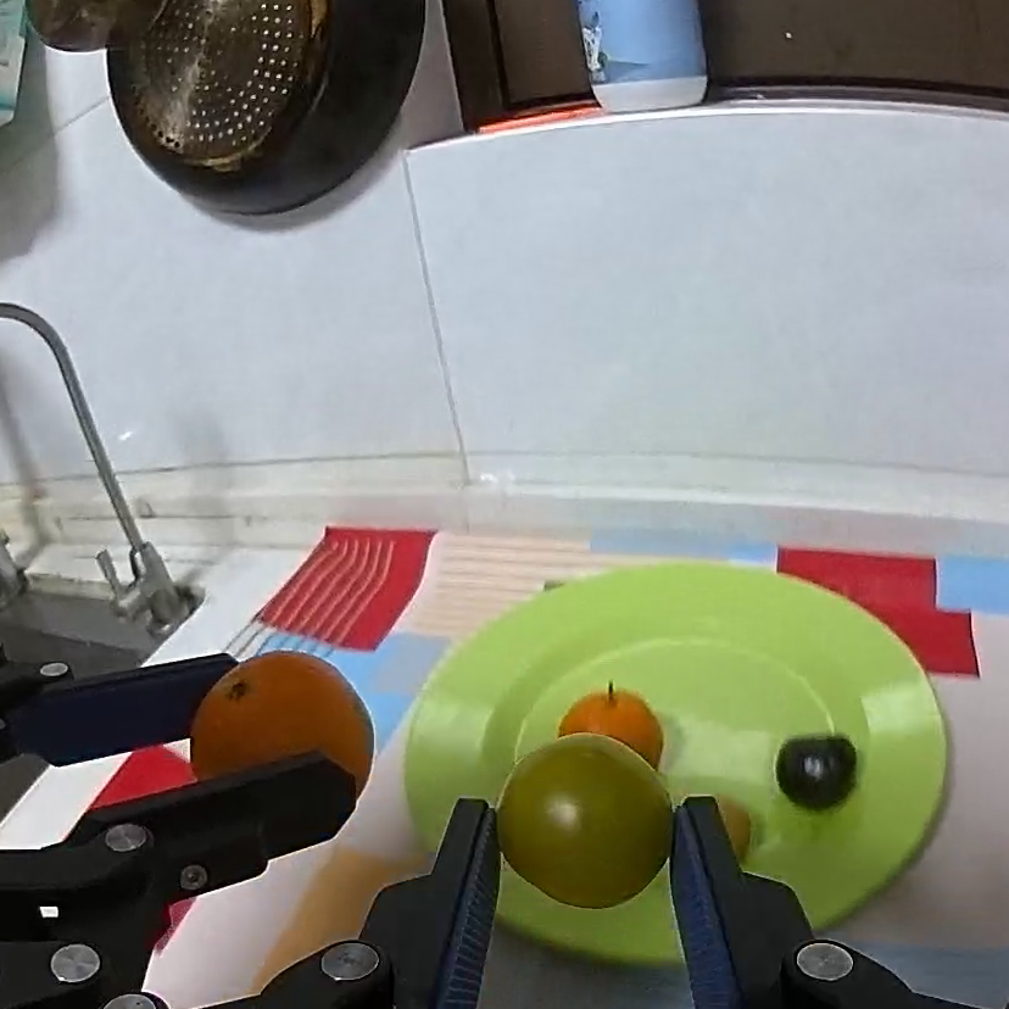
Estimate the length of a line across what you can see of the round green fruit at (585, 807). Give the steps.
Actual size ≈ 2.9 cm
Edge pixels: (585, 734), (585, 909)
Size in the image = 909 - 734 = 175 px
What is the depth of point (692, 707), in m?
0.321
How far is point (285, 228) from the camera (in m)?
0.376
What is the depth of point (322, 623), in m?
0.414
